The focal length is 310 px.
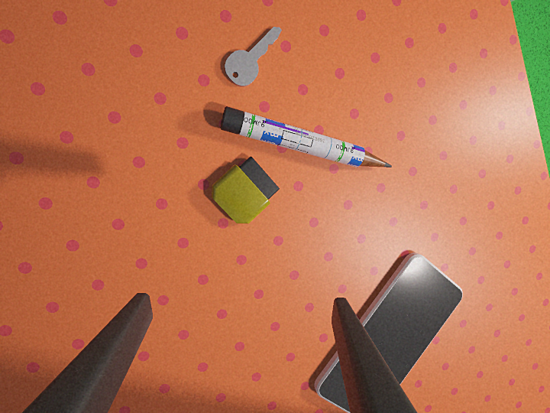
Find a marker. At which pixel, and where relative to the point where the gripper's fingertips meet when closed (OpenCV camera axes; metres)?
(297, 139), offset (0.028, -0.083, 0.103)

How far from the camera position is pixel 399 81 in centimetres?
24.3

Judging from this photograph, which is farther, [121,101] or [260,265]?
[260,265]

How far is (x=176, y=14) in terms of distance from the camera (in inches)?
7.91

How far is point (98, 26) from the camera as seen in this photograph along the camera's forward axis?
192 mm

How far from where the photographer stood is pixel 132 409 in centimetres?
23.2

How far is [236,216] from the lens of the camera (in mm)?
219

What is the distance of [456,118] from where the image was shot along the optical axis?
0.853ft

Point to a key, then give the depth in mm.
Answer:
(249, 60), 212 mm

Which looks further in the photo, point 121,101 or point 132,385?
point 132,385

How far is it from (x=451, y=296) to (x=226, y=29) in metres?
0.28

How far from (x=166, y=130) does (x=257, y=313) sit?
152 mm

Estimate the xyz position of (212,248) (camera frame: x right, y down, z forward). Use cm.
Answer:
(-4.6, 3.1, 22.8)

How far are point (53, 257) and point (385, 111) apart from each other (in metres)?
0.26

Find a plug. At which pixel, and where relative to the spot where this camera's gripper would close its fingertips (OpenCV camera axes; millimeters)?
(244, 191), offset (-10, -47, 106)

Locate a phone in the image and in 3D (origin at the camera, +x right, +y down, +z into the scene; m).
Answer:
(399, 322), at (0.108, 0.100, 0.267)

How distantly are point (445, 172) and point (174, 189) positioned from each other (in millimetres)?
223

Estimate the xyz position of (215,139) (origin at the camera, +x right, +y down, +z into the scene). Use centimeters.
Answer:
(-4.2, -4.7, 21.8)

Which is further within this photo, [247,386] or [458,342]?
[458,342]

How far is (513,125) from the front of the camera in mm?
274

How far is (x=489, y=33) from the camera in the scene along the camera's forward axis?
10.07 inches
